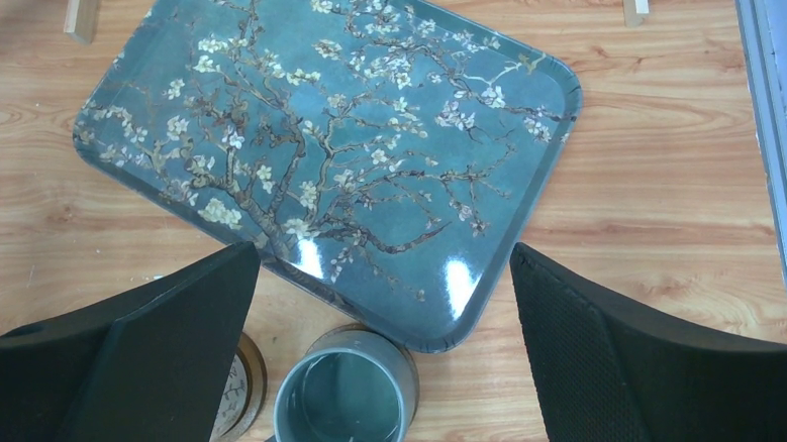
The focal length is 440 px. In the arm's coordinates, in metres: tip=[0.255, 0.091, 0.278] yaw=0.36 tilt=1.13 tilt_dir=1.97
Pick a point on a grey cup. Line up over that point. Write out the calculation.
Grey cup: pixel (348, 392)
Spot straight below the gripper: (413, 290)
Error right in the picture ≈ -0.056 m
Error up in the picture ≈ -0.087 m
Picture right, in the arm's axes = (cos(yaw), sin(yaw)) = (cos(0.36), sin(0.36)) = (0.936, 0.352)
Picture up, in the arm's axes = (-sin(yaw), cos(yaw)) = (-0.352, 0.936)
Move = error right * picture right + error up * picture up = -0.056 * (0.936, 0.352) + (-0.087) * (-0.352, 0.936) = (-0.022, -0.101) m
Goal = tip + move = (0.255, 0.091) + (-0.022, -0.101) = (0.233, -0.010) m
Distance to move = sqrt((-0.022)^2 + (-0.101)^2) = 0.103 m
Lined up to begin with (within 0.02 m)? 0.103 >= 0.02, so no
